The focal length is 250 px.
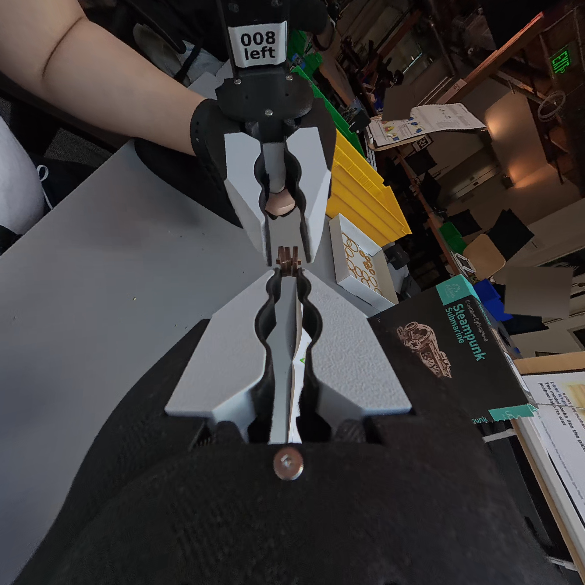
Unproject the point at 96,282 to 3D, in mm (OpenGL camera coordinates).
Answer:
(-159, 8, -199)

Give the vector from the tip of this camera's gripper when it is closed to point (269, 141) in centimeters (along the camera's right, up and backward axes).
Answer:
(-1.6, 10.6, -4.1)

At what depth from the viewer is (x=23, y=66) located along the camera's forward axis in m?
0.246

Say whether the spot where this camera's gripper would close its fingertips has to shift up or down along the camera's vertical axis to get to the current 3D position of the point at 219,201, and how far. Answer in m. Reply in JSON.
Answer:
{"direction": "up", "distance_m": 0.107}

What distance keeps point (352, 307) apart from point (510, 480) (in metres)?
1.466

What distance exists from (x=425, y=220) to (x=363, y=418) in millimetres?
2588

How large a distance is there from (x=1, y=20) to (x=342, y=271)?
1.544ft

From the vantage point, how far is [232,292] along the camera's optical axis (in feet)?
0.943

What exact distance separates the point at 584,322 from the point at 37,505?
521.6 centimetres

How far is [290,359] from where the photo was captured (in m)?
0.299

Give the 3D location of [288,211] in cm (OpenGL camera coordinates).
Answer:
(-0.4, 8.4, -25.5)

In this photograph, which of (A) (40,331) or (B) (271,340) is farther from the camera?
(B) (271,340)

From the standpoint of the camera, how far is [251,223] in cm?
15.5

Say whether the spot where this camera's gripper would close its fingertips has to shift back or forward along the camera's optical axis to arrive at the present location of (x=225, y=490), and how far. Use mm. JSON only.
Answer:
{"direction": "back", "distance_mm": 107}

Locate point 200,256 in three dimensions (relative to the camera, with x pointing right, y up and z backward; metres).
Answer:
(-0.106, 0.041, -0.280)

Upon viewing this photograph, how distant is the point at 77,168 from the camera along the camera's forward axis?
0.362 m

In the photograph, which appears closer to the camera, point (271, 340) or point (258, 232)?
point (258, 232)

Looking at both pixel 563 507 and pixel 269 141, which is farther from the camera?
pixel 563 507

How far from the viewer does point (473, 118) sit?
1075mm

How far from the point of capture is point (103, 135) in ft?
1.248

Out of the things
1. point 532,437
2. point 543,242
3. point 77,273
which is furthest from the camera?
point 543,242

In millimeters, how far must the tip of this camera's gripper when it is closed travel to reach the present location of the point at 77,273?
172

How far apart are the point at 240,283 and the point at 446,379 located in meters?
0.304

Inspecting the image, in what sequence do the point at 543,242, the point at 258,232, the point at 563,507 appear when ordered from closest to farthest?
the point at 258,232, the point at 563,507, the point at 543,242

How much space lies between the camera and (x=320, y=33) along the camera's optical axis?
0.878 meters

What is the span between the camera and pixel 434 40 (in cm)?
494.7

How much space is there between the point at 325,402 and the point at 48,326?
0.201m
